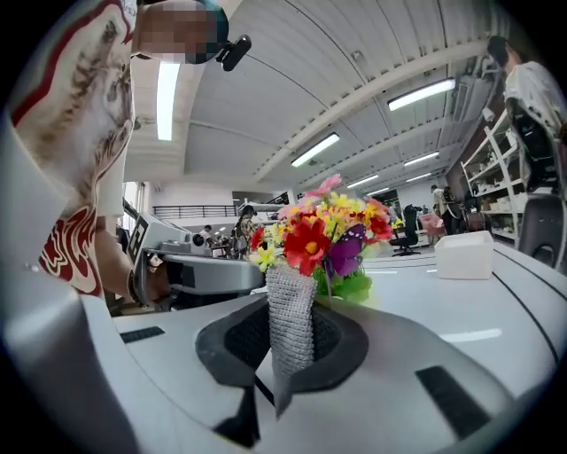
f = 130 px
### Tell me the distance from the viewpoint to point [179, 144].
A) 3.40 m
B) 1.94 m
B)

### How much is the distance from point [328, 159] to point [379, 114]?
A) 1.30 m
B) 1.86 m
B)

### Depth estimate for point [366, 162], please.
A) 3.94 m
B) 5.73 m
A)

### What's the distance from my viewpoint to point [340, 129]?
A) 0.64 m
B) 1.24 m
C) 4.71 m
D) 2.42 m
D)

